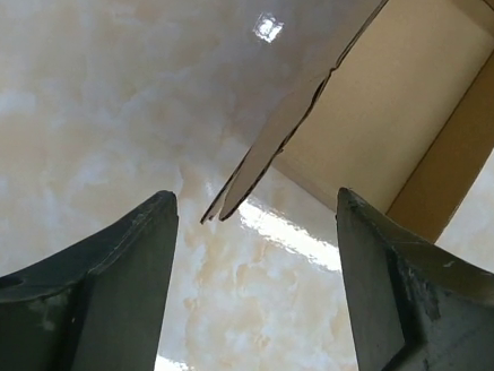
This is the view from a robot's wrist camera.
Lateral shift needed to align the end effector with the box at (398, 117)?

Right by 3.7in

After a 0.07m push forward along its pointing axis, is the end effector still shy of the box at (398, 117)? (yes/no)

Yes

